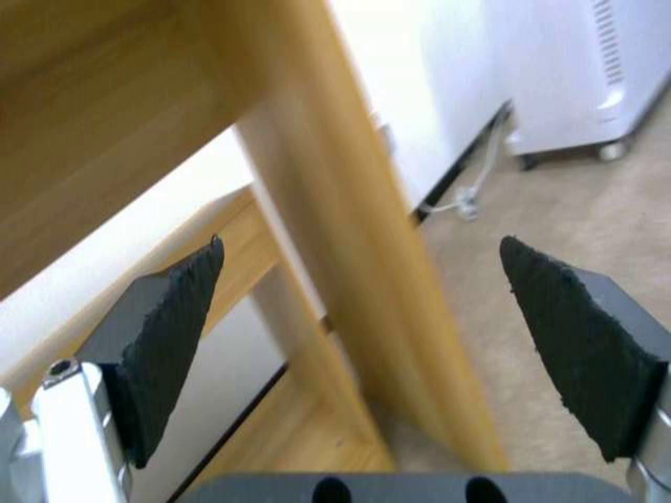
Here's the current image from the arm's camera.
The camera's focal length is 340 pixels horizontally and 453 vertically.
The actual distance between the spot at pixel 653,181 and the spot at pixel 469,91 is close to 0.7m.
Judging by eye, the spot at pixel 484,98 is 1.5m from the camera.
Comparing the spot at pixel 598,108 with the spot at pixel 449,215, the nearer to the camera is the spot at pixel 598,108.
